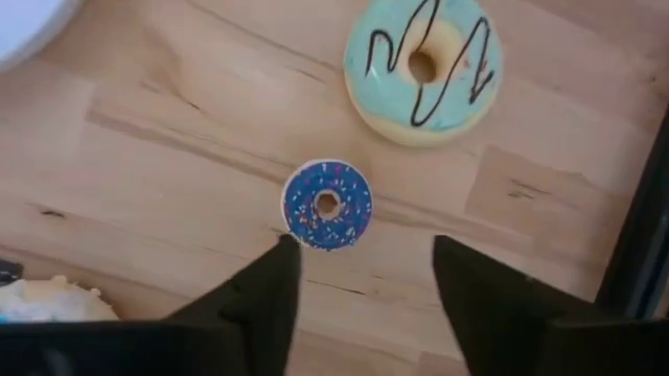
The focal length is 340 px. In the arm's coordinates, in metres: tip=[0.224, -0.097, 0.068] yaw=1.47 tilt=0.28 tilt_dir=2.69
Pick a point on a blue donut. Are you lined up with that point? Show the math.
Blue donut: at (328, 177)
Spot straight below the gripper: (343, 215)
Gap right in the image ≈ -0.007 m
Gap up in the image ≈ 0.019 m
Image right, in the arm's axes = (cos(yaw), sin(yaw)) = (cos(1.47), sin(1.47)) = (0.101, 0.995)
Image up, in the arm's axes = (-sin(yaw), cos(yaw)) = (-0.995, 0.101)
Move = gap right × image right + gap up × image up = -0.007 × (0.101, 0.995) + 0.019 × (-0.995, 0.101) = (-0.020, -0.005) m
Target = tip + move = (0.224, -0.097) + (-0.020, -0.005) = (0.204, -0.102) m
Distance to move = √((-0.020)² + (-0.005)²) = 0.021 m
Lined up (within 0.02 m)? 0.021 ≥ 0.02, so no
